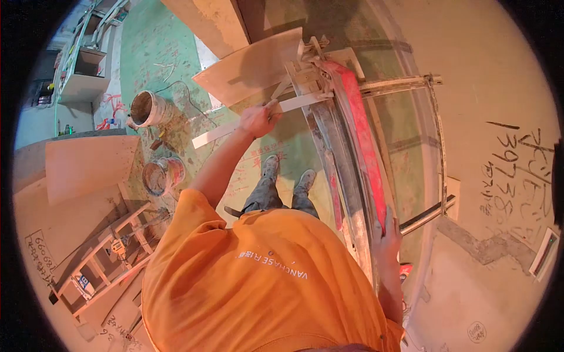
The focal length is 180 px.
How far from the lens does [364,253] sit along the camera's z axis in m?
0.707

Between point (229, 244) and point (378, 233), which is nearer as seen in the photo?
point (229, 244)

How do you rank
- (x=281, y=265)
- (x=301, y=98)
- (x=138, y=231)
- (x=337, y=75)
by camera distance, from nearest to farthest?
(x=281, y=265)
(x=337, y=75)
(x=301, y=98)
(x=138, y=231)

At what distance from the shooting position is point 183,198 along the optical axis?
0.323 meters

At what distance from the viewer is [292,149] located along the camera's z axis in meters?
1.465

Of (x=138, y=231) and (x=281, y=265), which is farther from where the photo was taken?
(x=138, y=231)

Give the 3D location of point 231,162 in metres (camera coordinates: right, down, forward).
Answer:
(-0.149, -0.053, 0.447)

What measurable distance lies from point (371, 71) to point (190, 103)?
1.634 metres

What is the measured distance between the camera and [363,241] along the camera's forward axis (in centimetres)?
69.4

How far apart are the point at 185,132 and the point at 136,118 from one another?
0.494 m

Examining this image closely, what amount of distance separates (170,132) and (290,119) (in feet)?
3.533

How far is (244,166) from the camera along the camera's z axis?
143.6cm

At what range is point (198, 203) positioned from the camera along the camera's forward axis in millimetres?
338

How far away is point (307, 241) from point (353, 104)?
315 mm

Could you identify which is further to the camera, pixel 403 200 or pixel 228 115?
pixel 403 200

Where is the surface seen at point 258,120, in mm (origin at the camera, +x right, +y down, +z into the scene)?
(-91, -185, 498)

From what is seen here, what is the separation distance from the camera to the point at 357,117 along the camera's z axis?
14.91 inches

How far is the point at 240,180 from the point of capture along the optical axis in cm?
146.8

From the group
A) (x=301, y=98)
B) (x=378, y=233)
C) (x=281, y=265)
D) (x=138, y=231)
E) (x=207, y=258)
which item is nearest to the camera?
(x=207, y=258)

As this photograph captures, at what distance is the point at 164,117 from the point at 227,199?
925 millimetres

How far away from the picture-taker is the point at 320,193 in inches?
59.73

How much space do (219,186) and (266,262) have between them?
0.249 metres

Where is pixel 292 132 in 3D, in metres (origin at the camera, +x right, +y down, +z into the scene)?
(0.023, -0.419, 1.424)
